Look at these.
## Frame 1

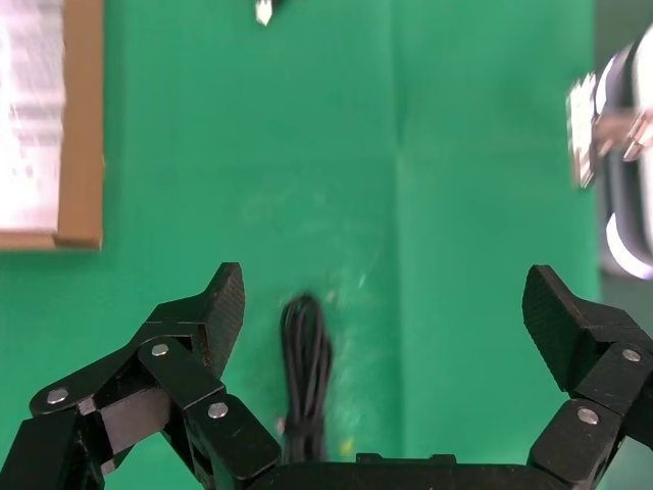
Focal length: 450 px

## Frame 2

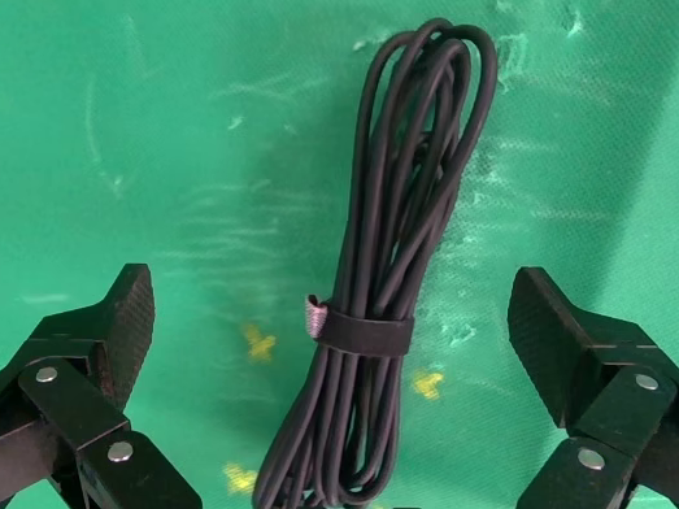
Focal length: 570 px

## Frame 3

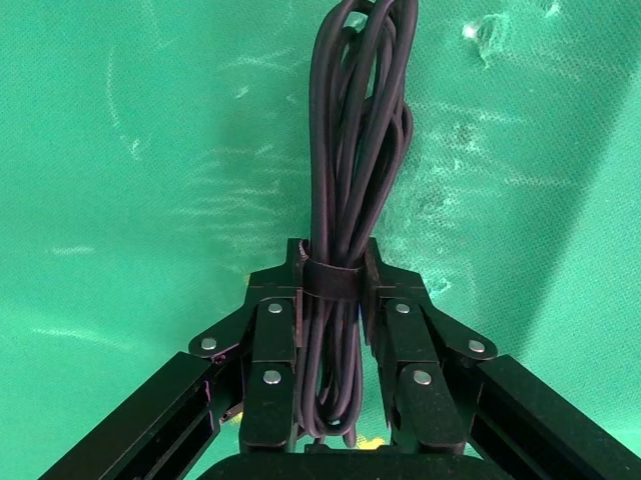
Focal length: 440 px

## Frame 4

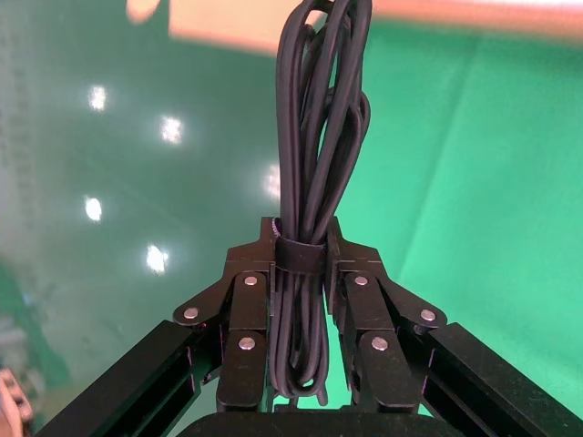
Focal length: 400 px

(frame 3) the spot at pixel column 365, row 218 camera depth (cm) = 14.7
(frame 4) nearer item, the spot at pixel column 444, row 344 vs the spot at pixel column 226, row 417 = spot at pixel column 226, row 417
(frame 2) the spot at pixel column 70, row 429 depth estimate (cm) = 8.8
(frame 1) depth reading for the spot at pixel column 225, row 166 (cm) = 35.9
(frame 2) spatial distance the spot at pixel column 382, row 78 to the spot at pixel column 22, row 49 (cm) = 12.6
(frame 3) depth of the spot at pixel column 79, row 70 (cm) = 16.5
